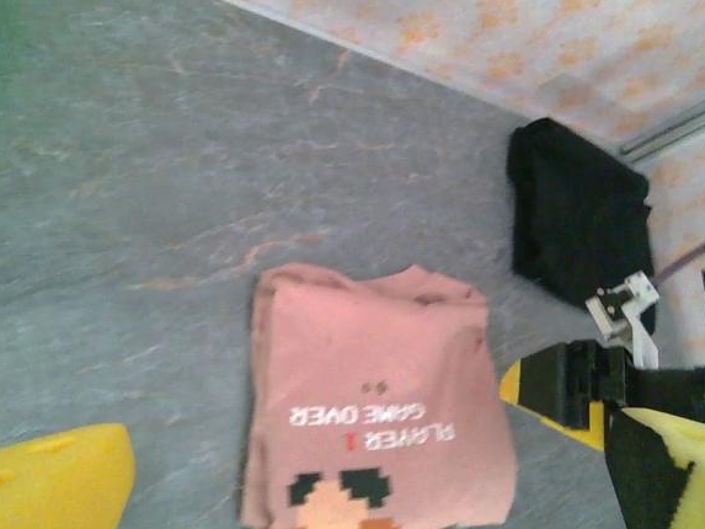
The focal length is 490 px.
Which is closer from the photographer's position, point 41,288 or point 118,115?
point 41,288

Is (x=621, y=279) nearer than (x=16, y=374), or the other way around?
(x=16, y=374)

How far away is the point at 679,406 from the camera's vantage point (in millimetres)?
319

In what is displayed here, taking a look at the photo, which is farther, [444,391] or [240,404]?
[444,391]

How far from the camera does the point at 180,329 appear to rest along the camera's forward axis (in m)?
0.37

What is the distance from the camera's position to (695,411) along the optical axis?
1.022 feet

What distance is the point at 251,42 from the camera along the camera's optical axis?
0.49 metres

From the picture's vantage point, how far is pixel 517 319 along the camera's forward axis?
1.815 feet

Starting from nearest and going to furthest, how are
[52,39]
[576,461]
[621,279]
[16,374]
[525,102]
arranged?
[16,374]
[52,39]
[576,461]
[621,279]
[525,102]

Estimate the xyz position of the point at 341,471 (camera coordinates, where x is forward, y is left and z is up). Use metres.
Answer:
(0.367, 0.008, -0.156)

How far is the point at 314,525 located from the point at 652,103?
0.76 m

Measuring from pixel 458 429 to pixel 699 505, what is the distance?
37.7 centimetres

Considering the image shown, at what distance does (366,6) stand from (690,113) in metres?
0.56

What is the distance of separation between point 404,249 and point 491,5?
30.6 centimetres

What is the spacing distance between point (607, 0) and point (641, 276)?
36.3 cm

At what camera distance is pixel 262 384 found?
1.242 feet

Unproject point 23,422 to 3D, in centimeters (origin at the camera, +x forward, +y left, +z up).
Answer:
(31.1, 20.9, -10.1)

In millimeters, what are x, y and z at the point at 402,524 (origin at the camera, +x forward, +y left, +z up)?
(370, -39, -199)

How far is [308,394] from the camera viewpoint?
0.39 metres

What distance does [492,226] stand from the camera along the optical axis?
1.909 ft

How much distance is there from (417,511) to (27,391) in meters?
0.29

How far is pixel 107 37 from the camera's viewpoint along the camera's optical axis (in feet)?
1.38

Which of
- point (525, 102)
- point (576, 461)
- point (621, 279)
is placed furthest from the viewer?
point (525, 102)
